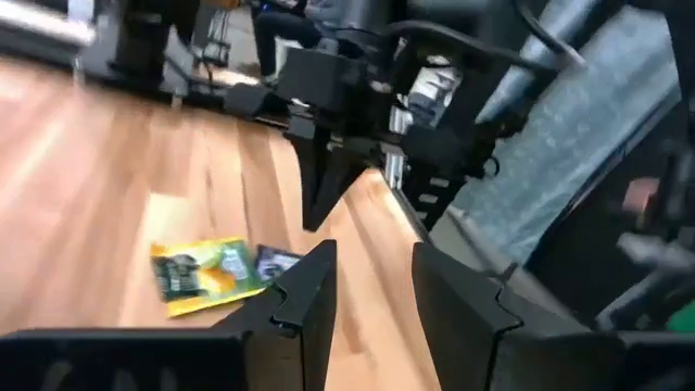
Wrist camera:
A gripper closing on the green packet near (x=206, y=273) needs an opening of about 7.5 cm.
